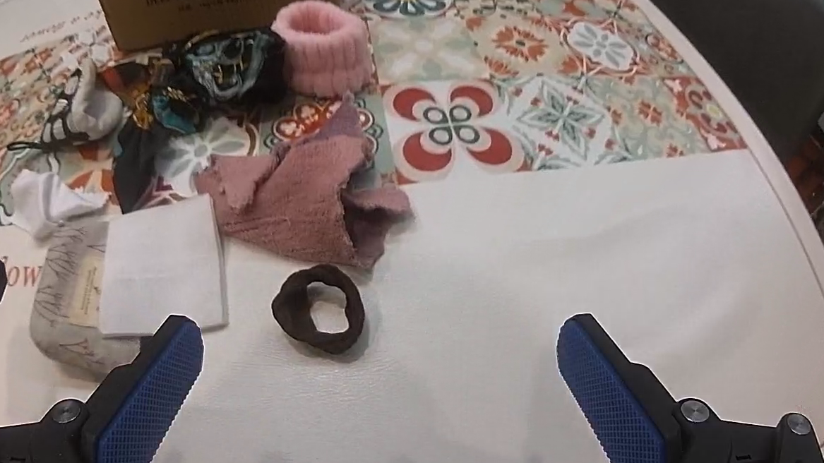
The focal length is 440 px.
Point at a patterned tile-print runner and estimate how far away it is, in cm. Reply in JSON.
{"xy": [550, 73], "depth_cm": 34.4}
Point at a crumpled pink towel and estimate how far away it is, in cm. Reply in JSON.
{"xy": [303, 210], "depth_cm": 23.0}
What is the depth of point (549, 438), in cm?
18.2
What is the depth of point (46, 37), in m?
0.430
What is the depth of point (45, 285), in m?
0.196
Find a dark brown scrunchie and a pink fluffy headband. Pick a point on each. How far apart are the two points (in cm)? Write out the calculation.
Dark brown scrunchie: pixel (318, 313), depth: about 22.5 cm
Pink fluffy headband: pixel (327, 48), depth: about 28.8 cm
Difference across the image: about 16.3 cm
Depth difference = 28.8 - 22.5 = 6.3 cm
Total distance = sqrt(difference across the image^2 + depth difference^2) = sqrt(16.3^2 + 6.3^2) = 17.5 cm
